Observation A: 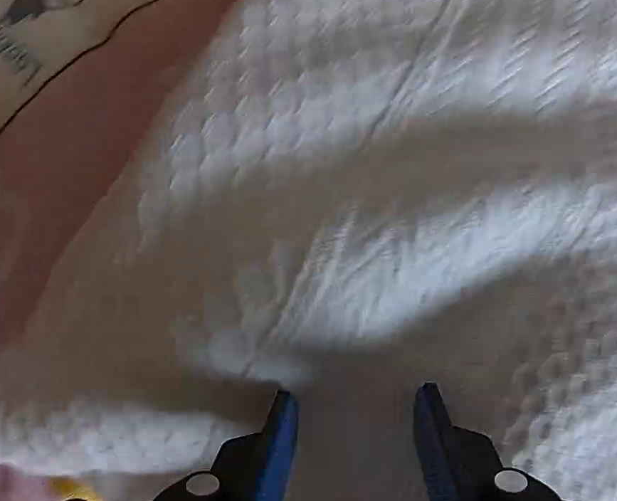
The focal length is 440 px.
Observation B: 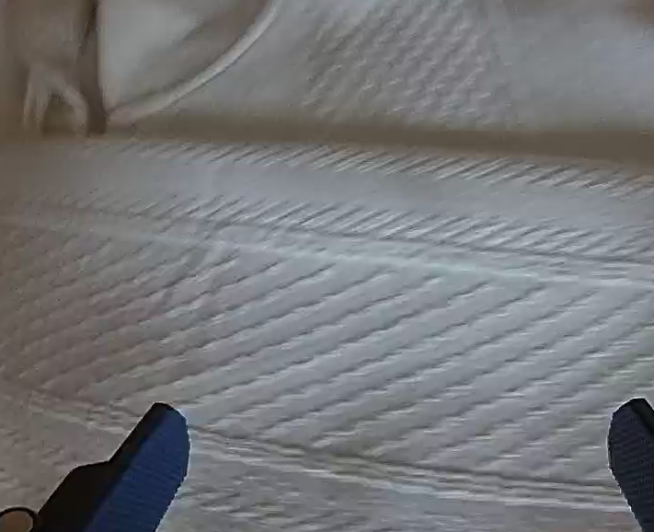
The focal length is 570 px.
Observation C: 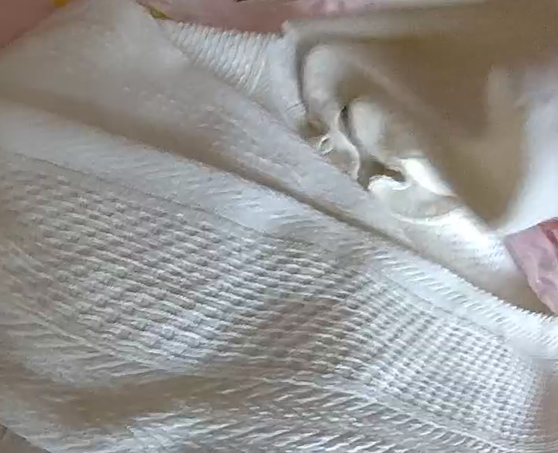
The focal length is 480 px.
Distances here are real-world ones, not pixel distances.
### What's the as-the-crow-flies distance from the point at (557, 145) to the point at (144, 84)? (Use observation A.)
Roughly 18.9 centimetres.

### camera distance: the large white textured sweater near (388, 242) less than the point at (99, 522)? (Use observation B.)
No.

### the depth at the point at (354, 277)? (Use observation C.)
Roughly 26.2 centimetres.

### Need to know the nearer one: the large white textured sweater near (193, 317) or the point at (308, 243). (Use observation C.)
The large white textured sweater near (193, 317).

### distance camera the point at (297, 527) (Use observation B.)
Roughly 16.3 centimetres.

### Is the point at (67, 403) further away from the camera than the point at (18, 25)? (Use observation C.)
No.

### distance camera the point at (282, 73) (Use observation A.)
Roughly 11.9 centimetres.

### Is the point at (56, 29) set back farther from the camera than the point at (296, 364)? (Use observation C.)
Yes.

